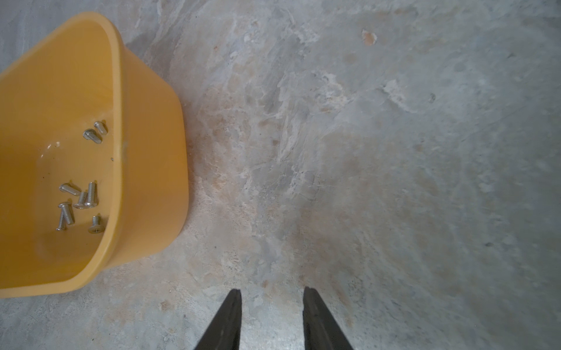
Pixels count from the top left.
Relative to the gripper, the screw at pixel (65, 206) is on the left.
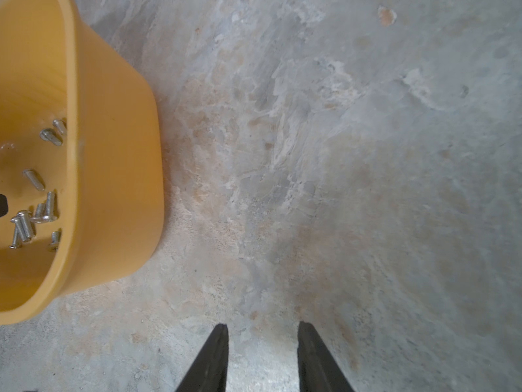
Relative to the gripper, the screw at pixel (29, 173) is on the left.
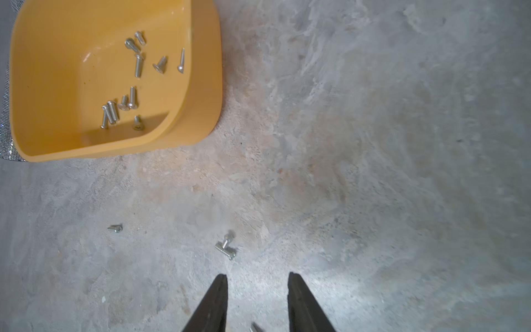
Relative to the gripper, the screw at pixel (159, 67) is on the left.
